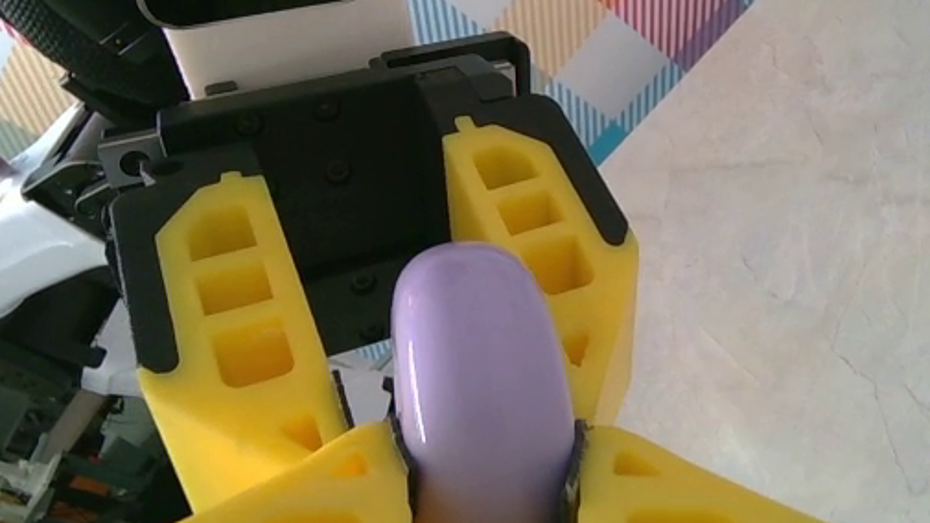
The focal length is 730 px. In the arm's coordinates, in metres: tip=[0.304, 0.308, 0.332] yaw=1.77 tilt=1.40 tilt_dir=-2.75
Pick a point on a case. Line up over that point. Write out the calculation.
Case: pixel (477, 382)
Spot straight below the gripper: (494, 472)
Error right in the picture ≈ 0.014 m (measured parallel to the ground, though from here the point appears left of the landing spot)
Error up in the picture ≈ -0.001 m
Picture right, in the arm's axes = (cos(yaw), sin(yaw)) = (cos(1.77), sin(1.77)) = (-0.198, 0.980)
Picture up, in the arm's axes = (-sin(yaw), cos(yaw)) = (-0.980, -0.198)
Move = error right · picture right + error up · picture up = 0.014 · (-0.198, 0.980) + (-0.001) · (-0.980, -0.198) = (-0.002, 0.014) m
Target = tip + move = (0.304, 0.308) + (-0.002, 0.014) = (0.302, 0.322) m
Length of the move = √((-0.002)² + 0.014²) = 0.014 m
Lined up before the move (within 0.02 m)? 0.014 < 0.02, so yes
